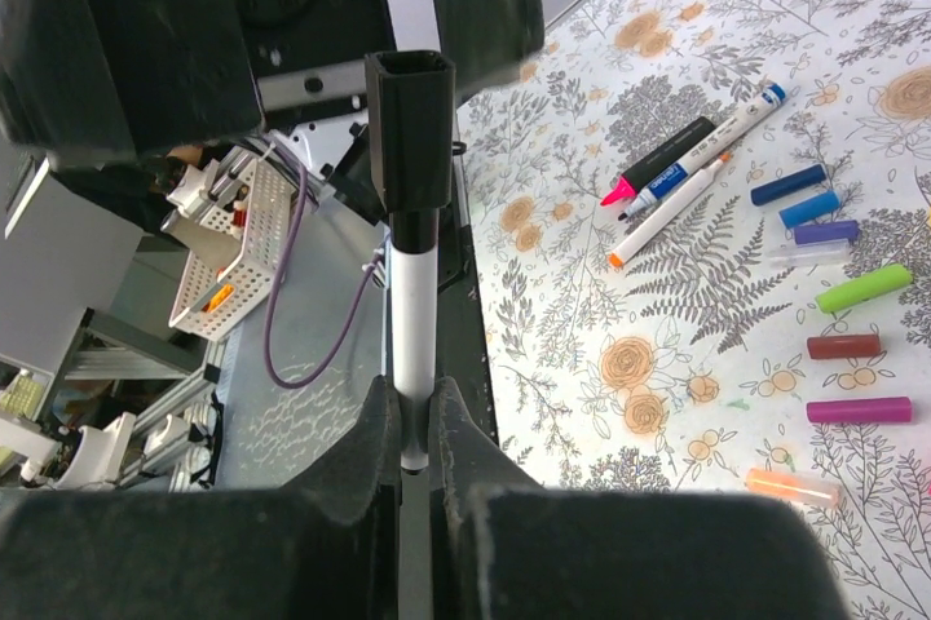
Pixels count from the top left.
- So is the purple cap @ <865, 410> closer to the fingertips, or the blue cap @ <824, 203>?
- The purple cap.
- Along the gripper's pointing direction, would the green pen lie beyond a 8 in advance?
- No.
- How far sideways must you move the gripper to be aligned with the green pen?
- 9.8 in right.
